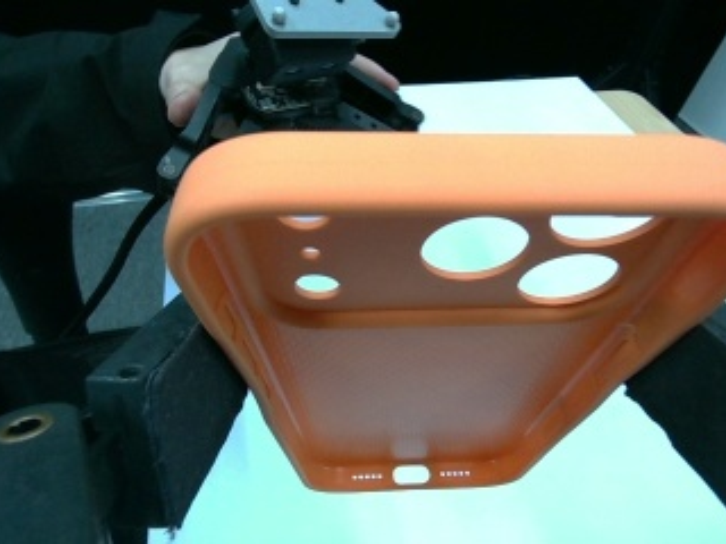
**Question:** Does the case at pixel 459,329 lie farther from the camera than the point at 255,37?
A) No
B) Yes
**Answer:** A)

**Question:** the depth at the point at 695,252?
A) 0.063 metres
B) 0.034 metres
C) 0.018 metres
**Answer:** A)

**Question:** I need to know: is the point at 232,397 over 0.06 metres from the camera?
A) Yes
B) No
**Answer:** A)

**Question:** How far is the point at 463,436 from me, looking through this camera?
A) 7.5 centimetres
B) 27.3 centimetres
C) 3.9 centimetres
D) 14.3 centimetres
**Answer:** D)

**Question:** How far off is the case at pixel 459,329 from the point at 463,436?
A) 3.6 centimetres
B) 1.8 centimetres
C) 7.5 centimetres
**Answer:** C)

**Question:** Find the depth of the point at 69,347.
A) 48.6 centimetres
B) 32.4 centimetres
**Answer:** A)

